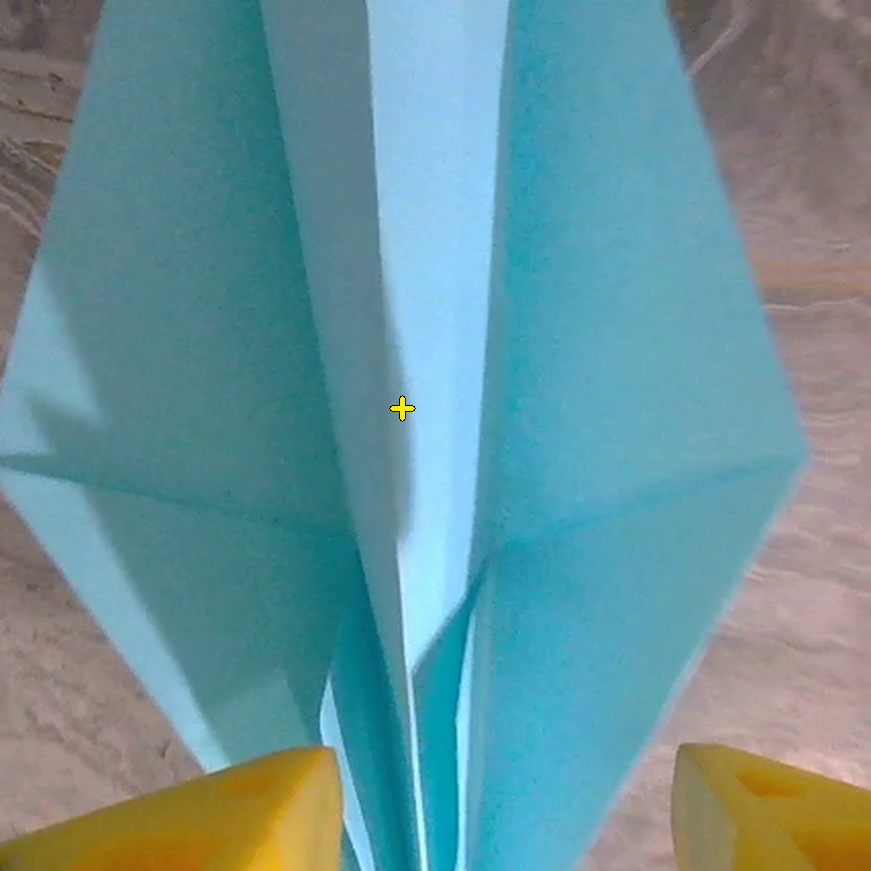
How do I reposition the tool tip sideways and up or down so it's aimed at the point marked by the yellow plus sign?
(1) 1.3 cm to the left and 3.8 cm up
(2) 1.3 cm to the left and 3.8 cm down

1

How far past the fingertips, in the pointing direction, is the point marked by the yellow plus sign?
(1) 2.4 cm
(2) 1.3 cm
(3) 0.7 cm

1

